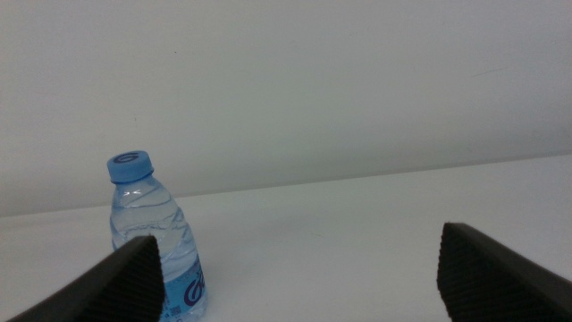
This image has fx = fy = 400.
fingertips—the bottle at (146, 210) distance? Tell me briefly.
23.6 centimetres.
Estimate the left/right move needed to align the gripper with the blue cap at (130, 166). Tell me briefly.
Probably 13.1 centimetres left.
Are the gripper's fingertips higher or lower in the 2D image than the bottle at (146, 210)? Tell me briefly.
In the 2D image, the gripper's fingertips appear lower than the bottle at (146, 210).
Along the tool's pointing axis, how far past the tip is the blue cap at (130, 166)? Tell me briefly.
20.1 centimetres or so.
